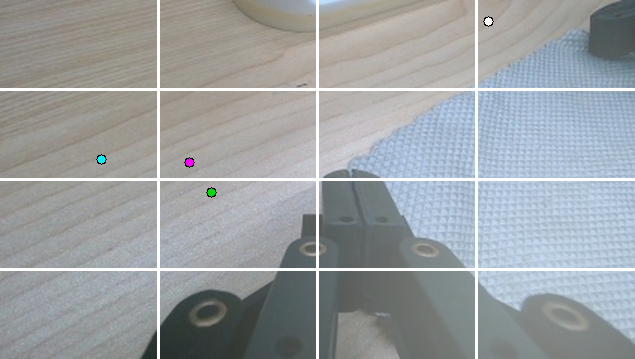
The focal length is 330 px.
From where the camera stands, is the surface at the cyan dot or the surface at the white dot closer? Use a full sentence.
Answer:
Comparing how far the surface at the cyan dot and the surface at the white dot are from the camera, the nearer is the surface at the cyan dot.
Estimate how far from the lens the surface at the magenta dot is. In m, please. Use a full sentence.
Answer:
From the lens, the surface at the magenta dot is about 0.117 m away.
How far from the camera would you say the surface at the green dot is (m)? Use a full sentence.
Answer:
Measured from the camera, the surface at the green dot is 0.113 m away.
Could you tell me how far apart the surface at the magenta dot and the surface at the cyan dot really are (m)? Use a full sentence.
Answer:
A string stretched from the surface at the magenta dot to the surface at the cyan dot would measure 0.030 m.
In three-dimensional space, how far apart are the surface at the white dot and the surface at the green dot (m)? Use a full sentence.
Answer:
The direct distance between the surface at the white dot and the surface at the green dot works out to 0.195 m.
